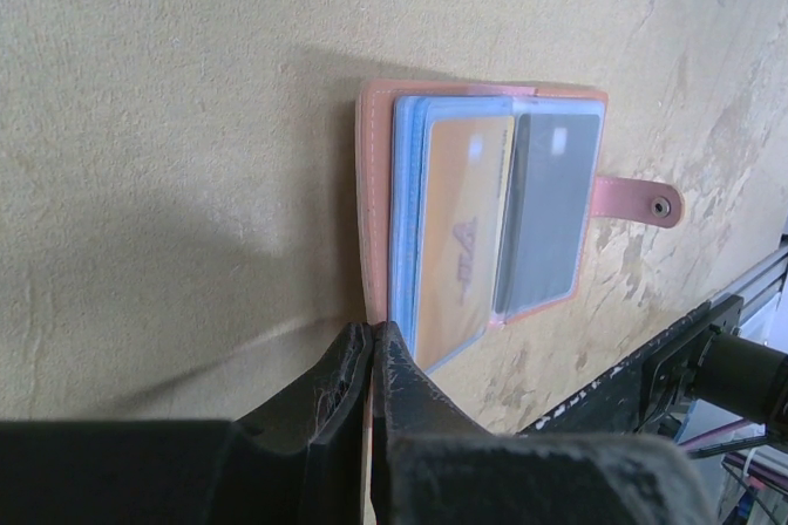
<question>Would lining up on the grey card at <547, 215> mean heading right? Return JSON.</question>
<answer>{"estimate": true}</answer>
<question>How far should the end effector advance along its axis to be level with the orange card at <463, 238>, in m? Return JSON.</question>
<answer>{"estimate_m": 0.038}</answer>
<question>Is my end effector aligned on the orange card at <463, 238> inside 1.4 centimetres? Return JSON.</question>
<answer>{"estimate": false}</answer>
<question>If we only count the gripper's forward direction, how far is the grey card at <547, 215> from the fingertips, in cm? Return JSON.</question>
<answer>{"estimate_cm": 7.4}</answer>
